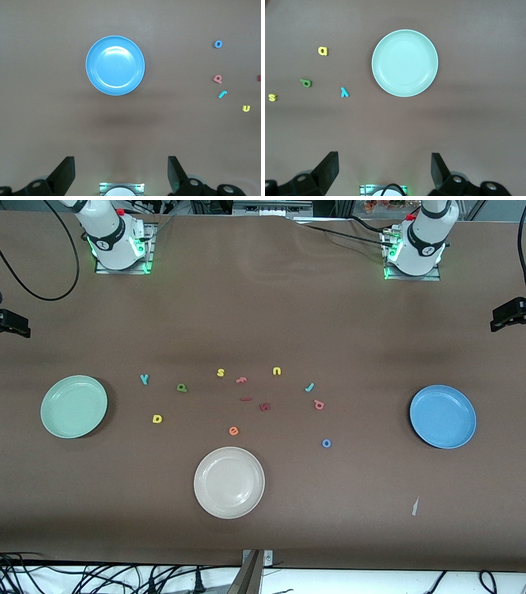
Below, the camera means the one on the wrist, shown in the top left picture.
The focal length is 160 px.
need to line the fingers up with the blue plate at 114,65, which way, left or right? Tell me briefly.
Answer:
Left, judging by the image.
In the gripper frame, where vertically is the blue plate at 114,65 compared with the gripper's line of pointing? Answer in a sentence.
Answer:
Offset is 0.146 m up.
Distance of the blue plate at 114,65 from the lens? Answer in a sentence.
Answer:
The depth is 0.544 m.
